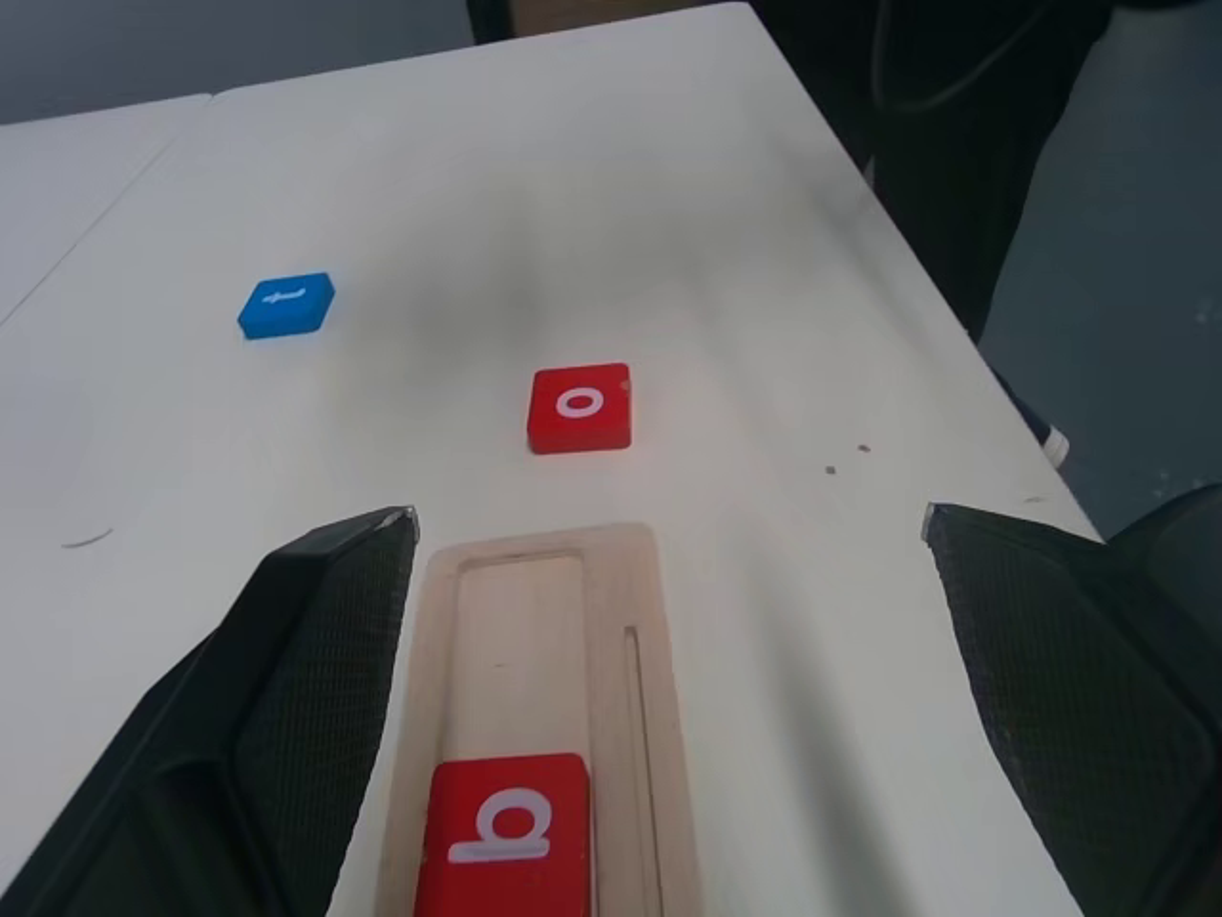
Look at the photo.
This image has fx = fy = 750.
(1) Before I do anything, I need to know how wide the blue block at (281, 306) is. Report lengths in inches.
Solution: Around 1.4 in
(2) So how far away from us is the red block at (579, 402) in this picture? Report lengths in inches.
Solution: Around 9.3 in
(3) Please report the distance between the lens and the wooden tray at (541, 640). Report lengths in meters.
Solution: Around 0.176 m
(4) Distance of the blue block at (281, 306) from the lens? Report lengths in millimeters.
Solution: Around 299 mm
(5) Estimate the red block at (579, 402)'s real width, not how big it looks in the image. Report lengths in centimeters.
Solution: Around 3.1 cm
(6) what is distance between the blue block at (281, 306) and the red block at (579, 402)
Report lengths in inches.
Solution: Around 5.7 in
